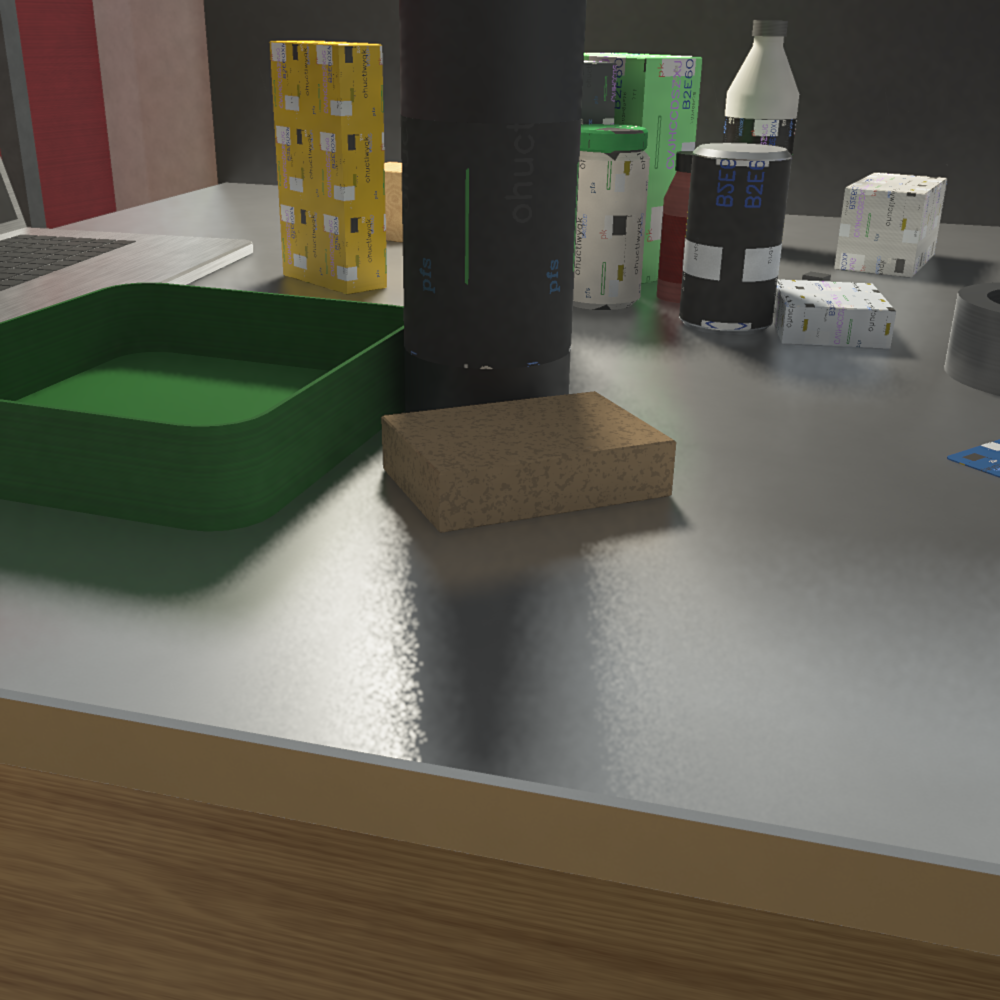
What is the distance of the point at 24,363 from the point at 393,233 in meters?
0.521

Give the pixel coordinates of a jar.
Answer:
(610,216)

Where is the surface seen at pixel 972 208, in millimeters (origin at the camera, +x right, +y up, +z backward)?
(519, 320, -1225)

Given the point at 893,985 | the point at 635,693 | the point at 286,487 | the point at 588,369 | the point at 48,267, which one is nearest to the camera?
the point at 635,693

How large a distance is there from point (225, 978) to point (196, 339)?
2.546 ft

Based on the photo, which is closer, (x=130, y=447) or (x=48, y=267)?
(x=130, y=447)

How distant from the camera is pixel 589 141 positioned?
78.9cm

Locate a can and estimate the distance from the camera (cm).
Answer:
[734, 237], 74.5 cm

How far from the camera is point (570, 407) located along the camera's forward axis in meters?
0.537

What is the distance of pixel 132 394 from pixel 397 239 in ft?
1.646

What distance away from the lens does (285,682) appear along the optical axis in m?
0.361

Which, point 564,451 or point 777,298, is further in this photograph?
point 777,298

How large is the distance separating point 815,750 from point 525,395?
10.76 inches

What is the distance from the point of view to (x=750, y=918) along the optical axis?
4.143 feet

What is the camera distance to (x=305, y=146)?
0.855 metres

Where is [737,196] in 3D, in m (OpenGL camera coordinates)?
(0.156, 0.200, -0.735)

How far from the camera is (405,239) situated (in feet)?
1.817

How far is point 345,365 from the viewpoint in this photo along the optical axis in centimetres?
53.0

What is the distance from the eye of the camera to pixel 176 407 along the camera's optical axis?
0.601m
